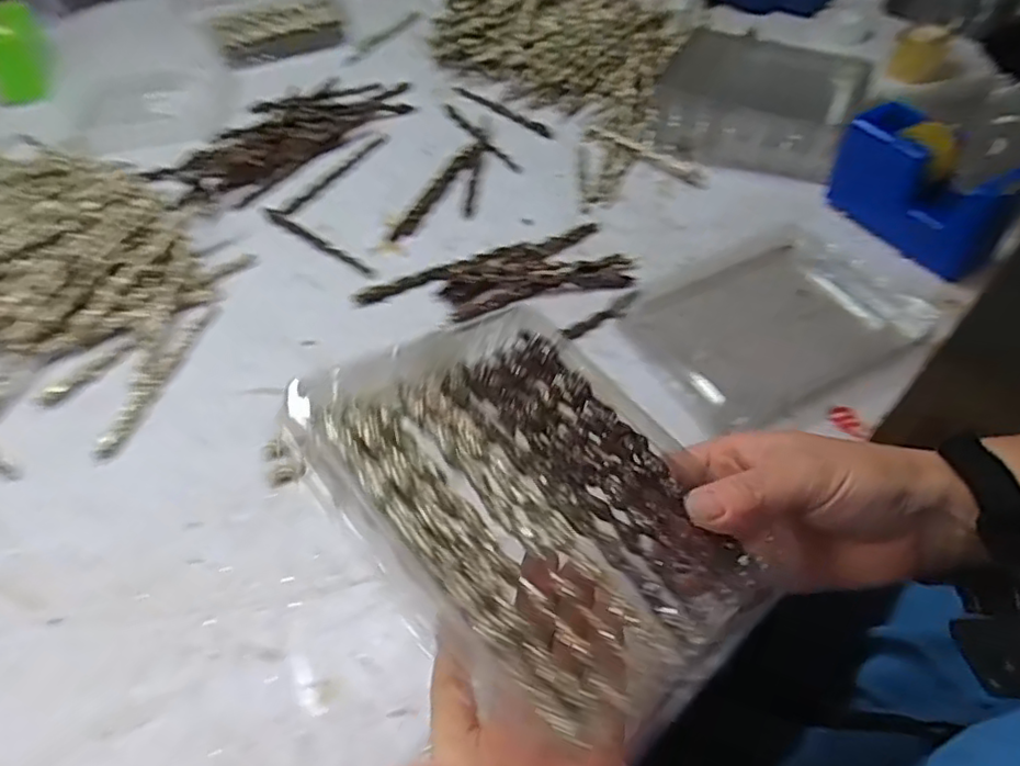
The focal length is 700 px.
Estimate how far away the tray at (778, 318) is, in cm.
52.4
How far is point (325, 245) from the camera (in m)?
0.623
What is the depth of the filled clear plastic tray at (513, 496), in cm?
28.7
